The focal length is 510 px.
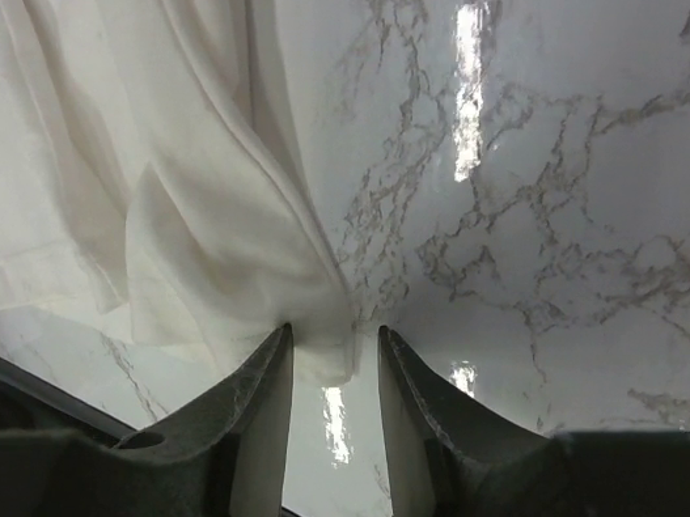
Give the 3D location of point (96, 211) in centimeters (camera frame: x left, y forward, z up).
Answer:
(9.0, 18.4, 1.7)

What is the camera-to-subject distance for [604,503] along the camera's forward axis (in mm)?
31

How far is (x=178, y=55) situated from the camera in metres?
0.130

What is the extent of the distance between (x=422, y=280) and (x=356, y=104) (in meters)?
0.048

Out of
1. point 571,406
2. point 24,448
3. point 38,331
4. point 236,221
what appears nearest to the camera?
point 24,448

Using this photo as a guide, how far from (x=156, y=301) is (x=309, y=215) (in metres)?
0.063

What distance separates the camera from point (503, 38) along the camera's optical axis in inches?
4.04

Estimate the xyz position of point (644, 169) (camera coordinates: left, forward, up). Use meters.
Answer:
(-0.058, 0.098, 0.017)

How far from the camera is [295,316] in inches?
6.08

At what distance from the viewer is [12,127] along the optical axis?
0.215m

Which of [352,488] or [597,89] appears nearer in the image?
[597,89]

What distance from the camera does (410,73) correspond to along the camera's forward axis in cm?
11.6

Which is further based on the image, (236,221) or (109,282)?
(109,282)

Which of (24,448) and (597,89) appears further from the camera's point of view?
(597,89)

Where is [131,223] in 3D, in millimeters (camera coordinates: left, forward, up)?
(66, 157, 11)

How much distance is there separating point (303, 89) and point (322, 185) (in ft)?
0.083

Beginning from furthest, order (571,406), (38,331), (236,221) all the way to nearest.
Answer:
(38,331), (236,221), (571,406)

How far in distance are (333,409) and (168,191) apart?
0.301 feet

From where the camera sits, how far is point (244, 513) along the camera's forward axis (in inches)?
2.93

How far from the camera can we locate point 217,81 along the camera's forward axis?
0.132 metres

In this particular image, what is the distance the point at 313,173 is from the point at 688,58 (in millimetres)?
87

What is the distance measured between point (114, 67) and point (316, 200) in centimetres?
8.4

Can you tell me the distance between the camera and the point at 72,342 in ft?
0.909
